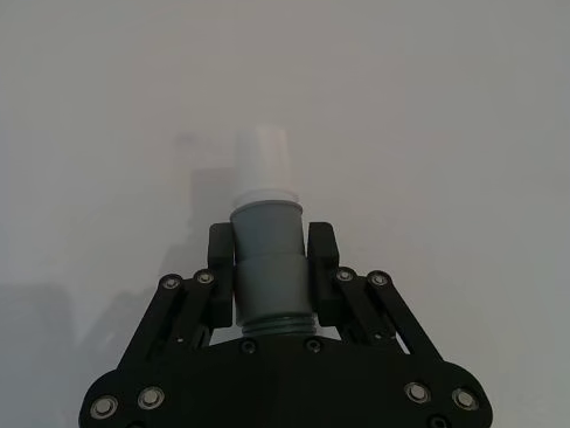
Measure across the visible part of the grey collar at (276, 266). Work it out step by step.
Real size ≈ 2.4 cm
Endpoints: (236, 271), (306, 264)
Size in pixels = sqrt((306 - 236)^2 + (271 - 264)^2) = 70 px
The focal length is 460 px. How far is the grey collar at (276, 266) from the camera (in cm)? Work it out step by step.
Depth = focal length * real size / size in pixels = 460 * 2.4 / 70 = 15.8 cm
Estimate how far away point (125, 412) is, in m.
0.100
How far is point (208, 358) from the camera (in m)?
0.112
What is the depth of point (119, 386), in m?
0.107
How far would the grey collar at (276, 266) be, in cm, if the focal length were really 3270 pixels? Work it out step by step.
Depth = focal length * real size / size in pixels = 3270 * 2.4 / 70 = 112.1 cm
